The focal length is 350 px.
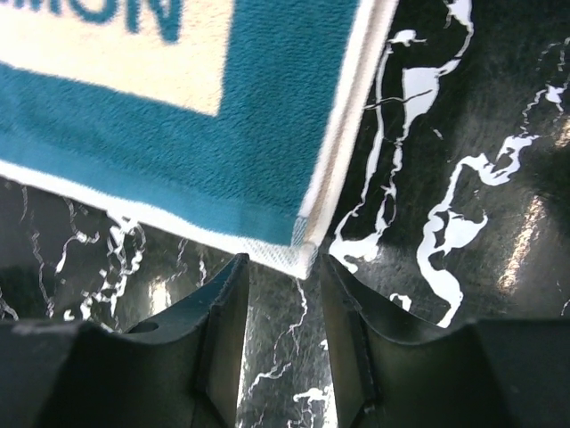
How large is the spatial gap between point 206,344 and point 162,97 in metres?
0.115

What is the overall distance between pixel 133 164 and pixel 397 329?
0.470 ft

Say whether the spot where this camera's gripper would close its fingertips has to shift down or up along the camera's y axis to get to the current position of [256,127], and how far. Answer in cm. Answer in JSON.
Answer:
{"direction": "up", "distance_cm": 5.7}

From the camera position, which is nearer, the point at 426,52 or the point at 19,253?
the point at 426,52

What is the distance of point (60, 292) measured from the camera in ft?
0.767

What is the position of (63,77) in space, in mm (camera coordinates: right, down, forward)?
(-101, -63, 156)

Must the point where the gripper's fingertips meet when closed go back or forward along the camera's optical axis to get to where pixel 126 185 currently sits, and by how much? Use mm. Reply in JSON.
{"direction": "forward", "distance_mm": 23}

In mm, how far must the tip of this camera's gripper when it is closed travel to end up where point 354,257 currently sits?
38

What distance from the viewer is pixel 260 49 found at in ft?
0.432

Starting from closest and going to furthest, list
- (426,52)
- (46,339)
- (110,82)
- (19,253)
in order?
(46,339) < (426,52) < (110,82) < (19,253)

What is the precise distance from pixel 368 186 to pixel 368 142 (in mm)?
19

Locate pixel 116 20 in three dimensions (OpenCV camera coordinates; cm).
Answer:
(-7.0, -8.0, 14.0)

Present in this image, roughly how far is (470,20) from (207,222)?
0.438ft

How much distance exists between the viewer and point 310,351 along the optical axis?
0.645 feet

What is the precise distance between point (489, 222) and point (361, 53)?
86 millimetres

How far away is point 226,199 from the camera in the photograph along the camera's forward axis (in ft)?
0.523

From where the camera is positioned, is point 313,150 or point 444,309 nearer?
point 313,150

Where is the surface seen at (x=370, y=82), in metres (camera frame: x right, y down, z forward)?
(0.031, -0.052, 0.134)

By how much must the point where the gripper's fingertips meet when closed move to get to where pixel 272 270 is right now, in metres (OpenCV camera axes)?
(-0.007, 0.008, 0.033)

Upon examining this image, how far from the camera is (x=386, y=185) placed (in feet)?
0.494

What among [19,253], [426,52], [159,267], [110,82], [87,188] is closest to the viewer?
[426,52]

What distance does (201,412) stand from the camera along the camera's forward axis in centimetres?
7.1

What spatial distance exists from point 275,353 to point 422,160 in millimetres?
135

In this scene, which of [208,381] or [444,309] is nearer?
[208,381]

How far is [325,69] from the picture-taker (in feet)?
0.421

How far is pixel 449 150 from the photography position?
0.138 m

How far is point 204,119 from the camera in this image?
148 millimetres
